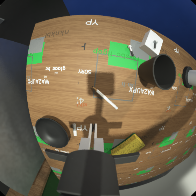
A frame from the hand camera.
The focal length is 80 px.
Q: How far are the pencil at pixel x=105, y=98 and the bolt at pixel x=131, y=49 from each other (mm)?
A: Roughly 143 millimeters in a straight line.
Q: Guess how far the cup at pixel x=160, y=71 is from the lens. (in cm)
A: I'd say 16.5 centimeters.
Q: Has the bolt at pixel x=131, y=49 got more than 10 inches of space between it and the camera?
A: no
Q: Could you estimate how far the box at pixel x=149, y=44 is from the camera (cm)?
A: It's about 15.0 centimeters away.
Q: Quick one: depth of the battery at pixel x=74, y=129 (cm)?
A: Around 23.1 centimeters.
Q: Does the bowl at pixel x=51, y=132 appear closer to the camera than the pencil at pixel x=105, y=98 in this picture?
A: no
